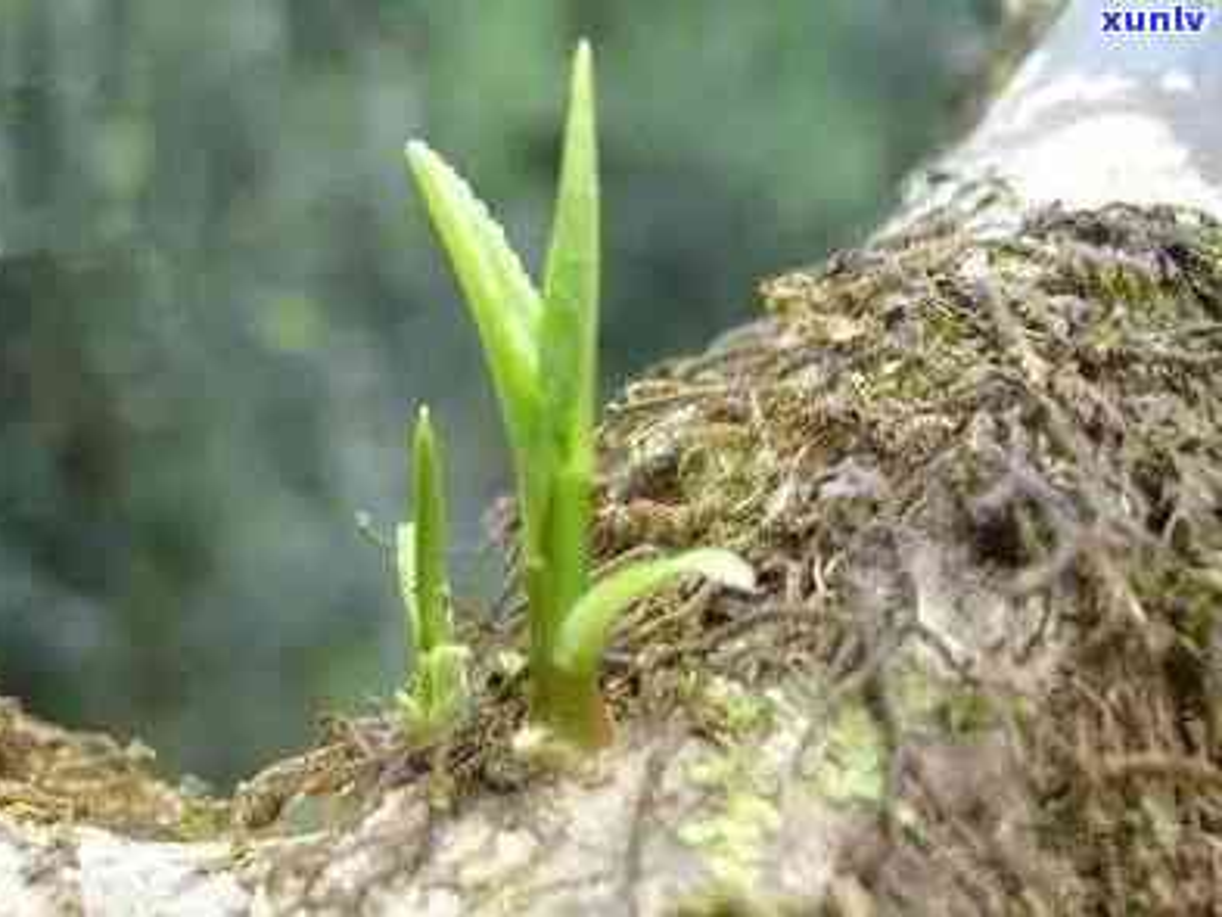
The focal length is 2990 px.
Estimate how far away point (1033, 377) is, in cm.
28.8
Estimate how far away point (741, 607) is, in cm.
26.8
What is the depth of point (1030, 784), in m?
0.255
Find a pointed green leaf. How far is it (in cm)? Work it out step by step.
Position in the image: (486, 287)
Opposite edges: (418, 141), (523, 452)
Size in pixels = √((523 - 418)² + (452 - 141)²) = 328 px
Actual size ≈ 2.8 cm
Depth = focal length × actual size / size in pixels = 2990 × 2.8 / 328 = 25.5 cm
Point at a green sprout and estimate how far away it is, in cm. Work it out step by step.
Position in the image: (551, 418)
Opposite edges: (583, 45), (601, 741)
Size in pixels = √((601 - 583)² + (741 - 45)²) = 696 px
Actual size ≈ 5.9 cm
Depth = focal length × actual size / size in pixels = 2990 × 5.9 / 696 = 25.3 cm
